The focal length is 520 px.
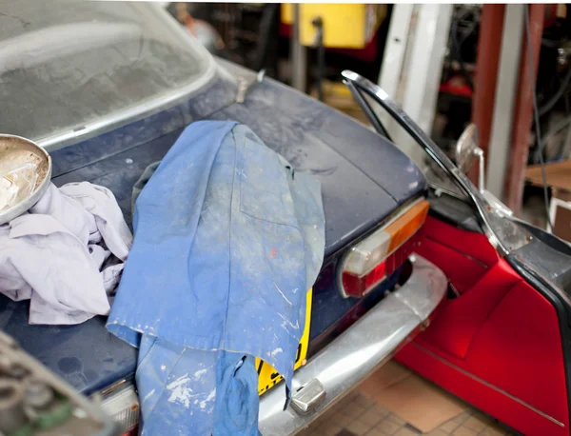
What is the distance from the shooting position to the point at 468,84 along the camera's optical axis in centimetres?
320

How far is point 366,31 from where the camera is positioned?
11.0ft

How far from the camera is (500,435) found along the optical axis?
1.84 meters

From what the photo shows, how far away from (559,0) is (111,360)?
2176 mm

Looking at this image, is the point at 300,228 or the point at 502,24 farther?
the point at 502,24

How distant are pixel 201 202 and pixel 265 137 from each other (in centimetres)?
54

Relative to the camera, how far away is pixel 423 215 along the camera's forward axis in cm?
166

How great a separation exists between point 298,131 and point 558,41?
1.82 metres

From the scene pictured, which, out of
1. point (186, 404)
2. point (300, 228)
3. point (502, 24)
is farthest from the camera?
point (502, 24)

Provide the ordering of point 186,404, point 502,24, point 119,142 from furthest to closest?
point 502,24 → point 119,142 → point 186,404

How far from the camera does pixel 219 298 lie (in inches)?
43.3

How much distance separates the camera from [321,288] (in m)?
1.40

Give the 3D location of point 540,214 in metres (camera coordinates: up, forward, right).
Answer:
(0.02, 2.95, 1.46)

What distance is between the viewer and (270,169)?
4.68ft

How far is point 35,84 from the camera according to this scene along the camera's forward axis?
1.54 meters

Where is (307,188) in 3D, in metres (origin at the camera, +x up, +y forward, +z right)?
(0.08, 1.49, 0.06)

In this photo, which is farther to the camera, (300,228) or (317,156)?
(317,156)

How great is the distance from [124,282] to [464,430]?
55.6 inches

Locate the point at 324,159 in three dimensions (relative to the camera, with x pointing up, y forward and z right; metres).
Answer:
(0.19, 1.68, 0.13)

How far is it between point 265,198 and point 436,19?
1753 millimetres

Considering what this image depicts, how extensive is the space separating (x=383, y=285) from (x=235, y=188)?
2.21 ft

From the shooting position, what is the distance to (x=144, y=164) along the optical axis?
1509 millimetres
